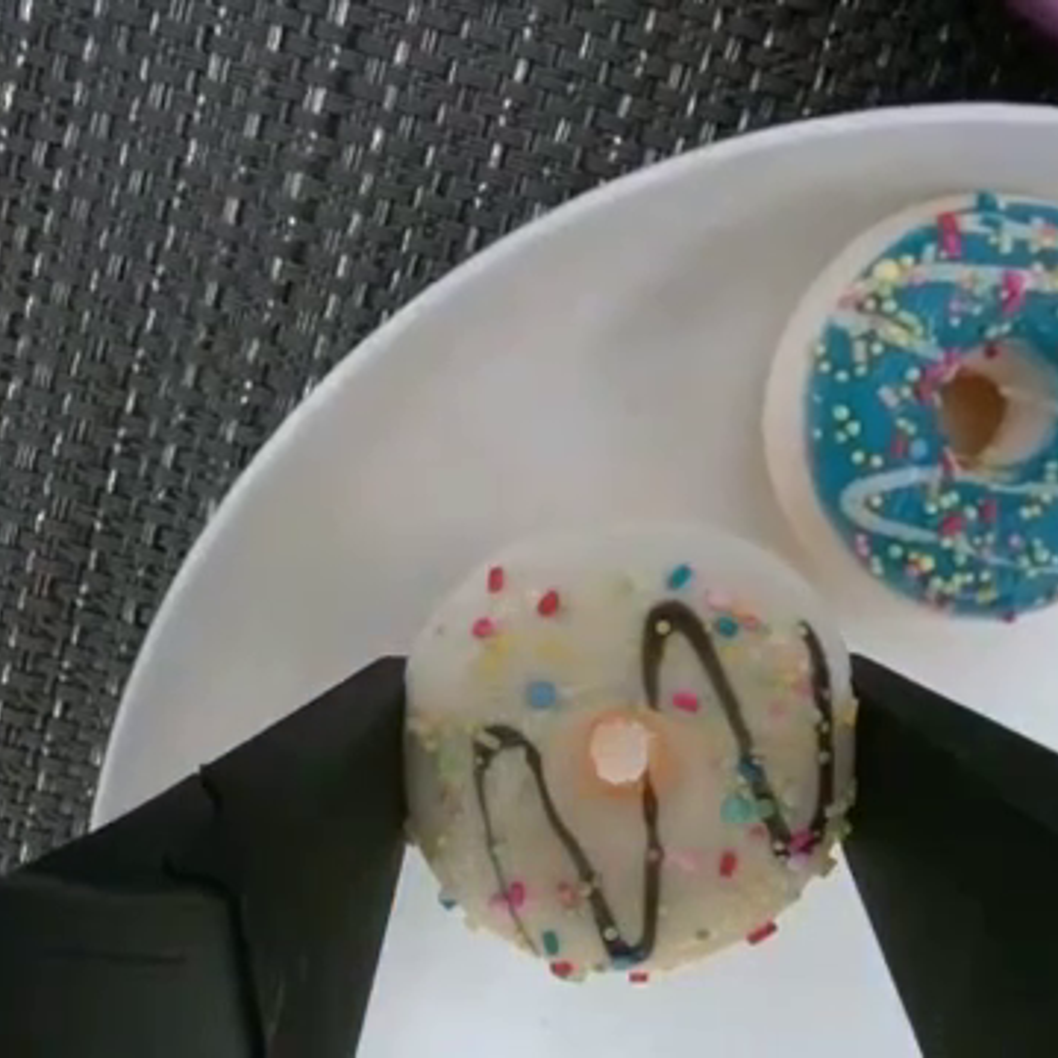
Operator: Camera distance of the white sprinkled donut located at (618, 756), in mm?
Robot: ~89 mm
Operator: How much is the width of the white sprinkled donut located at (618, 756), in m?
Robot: ~0.043 m
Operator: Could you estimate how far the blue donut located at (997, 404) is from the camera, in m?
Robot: ~0.105 m
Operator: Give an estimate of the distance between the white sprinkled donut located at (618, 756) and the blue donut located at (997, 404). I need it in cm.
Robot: ~5.8 cm
